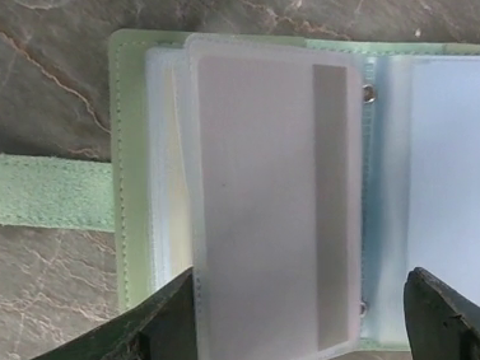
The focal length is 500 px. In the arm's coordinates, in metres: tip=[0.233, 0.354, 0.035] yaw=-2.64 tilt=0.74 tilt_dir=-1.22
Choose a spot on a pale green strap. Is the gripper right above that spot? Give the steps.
Pale green strap: at (29, 192)
Spot straight below the gripper: (305, 279)
Error right in the image ≈ -0.084 m
Error up in the image ≈ 0.026 m
Image right, in the arm's axes = (cos(yaw), sin(yaw)) = (cos(-2.64), sin(-2.64)) = (-0.877, -0.481)
Image up, in the arm's axes = (-sin(yaw), cos(yaw)) = (0.481, -0.877)
Move = error right × image right + error up × image up = -0.084 × (-0.877, -0.481) + 0.026 × (0.481, -0.877) = (0.086, 0.018) m
New position = tip + move = (0.233, 0.354) + (0.086, 0.018) = (0.319, 0.372) m
Length of the move = √(0.086² + 0.018²) = 0.088 m
Lined up (within 0.02 m)? 0.088 ≥ 0.02, so no
